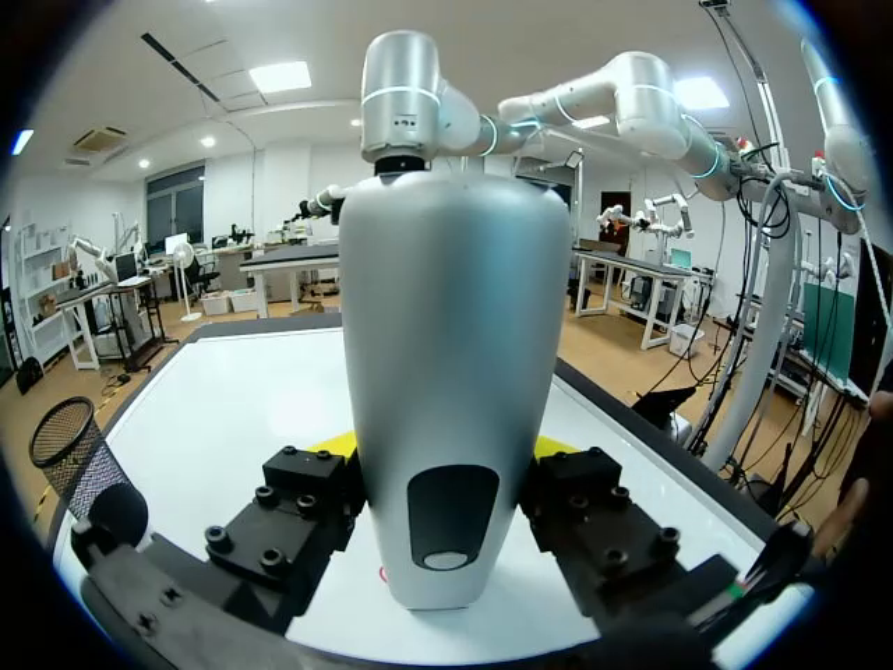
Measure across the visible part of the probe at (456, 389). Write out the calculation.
Real size ≈ 5.3 cm
Endpoints: (349, 389), (549, 389)
Size in the image = 549 - 349 = 200 px
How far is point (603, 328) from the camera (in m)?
2.89
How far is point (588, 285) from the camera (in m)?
4.78
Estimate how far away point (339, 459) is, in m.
0.08
